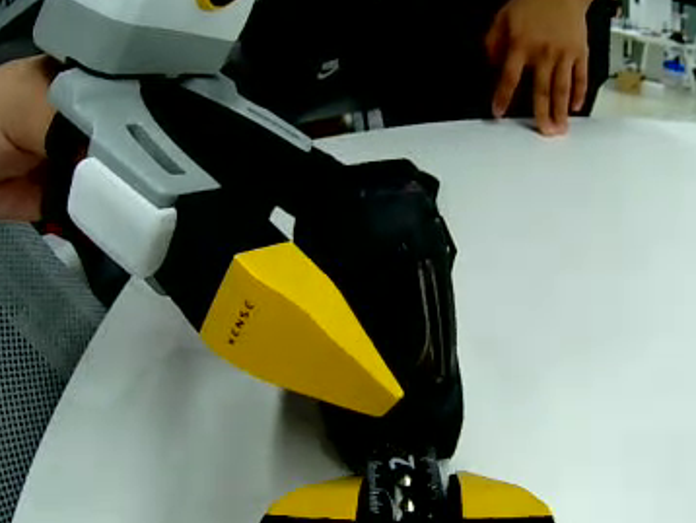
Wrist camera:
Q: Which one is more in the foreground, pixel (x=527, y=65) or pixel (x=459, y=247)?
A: Pixel (x=459, y=247).
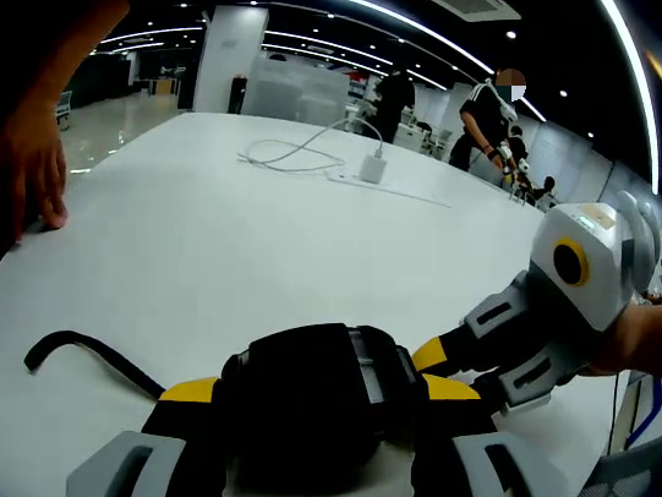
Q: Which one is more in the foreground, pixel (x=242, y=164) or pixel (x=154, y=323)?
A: Pixel (x=154, y=323).
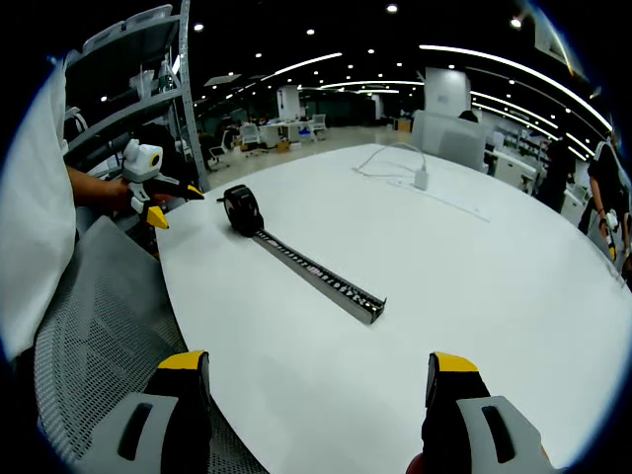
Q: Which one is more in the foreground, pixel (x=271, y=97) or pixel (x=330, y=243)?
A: Pixel (x=330, y=243).
